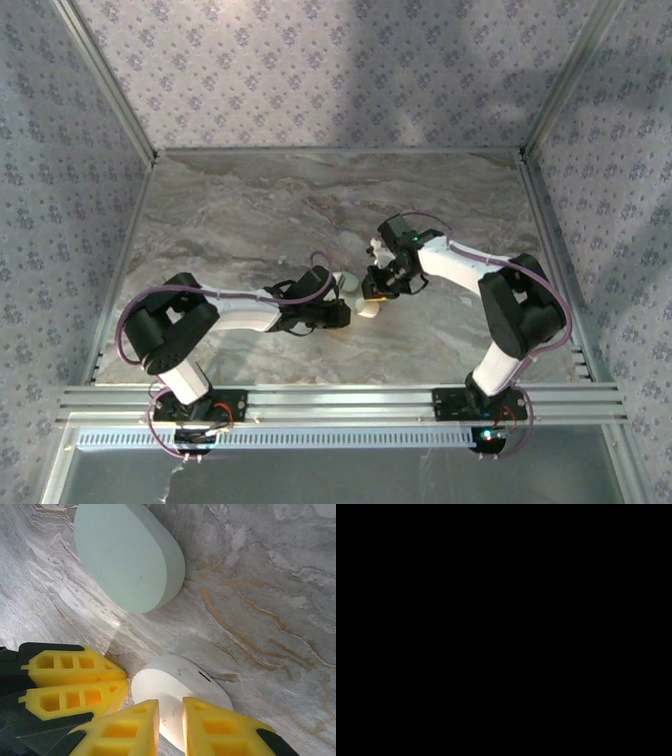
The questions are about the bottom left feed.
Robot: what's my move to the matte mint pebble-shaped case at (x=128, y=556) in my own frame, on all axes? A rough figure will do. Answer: Left by 0.02 meters, up by 0.06 meters, forward by 0.02 meters
